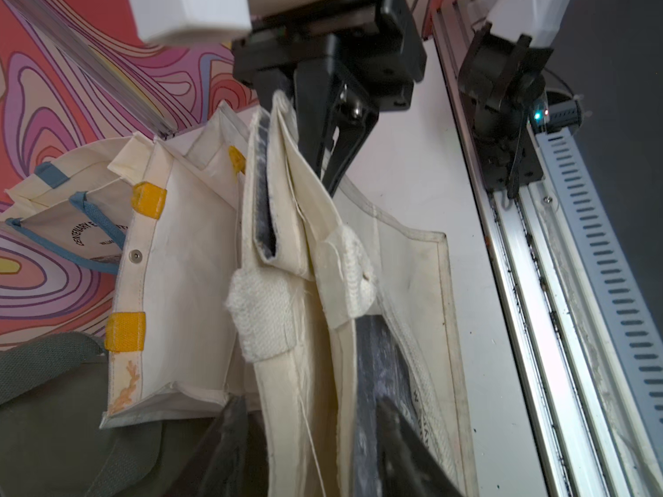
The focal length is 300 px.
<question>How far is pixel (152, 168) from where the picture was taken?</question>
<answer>That's 35.2 cm.</answer>
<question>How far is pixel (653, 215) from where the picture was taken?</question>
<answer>That's 37.7 cm.</answer>
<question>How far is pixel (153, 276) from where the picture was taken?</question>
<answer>That's 33.3 cm.</answer>
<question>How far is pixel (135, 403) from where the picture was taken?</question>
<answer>That's 23.8 cm.</answer>
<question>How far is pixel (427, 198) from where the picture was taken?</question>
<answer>That's 47.5 cm.</answer>
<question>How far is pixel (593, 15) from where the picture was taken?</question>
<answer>That's 49.4 cm.</answer>
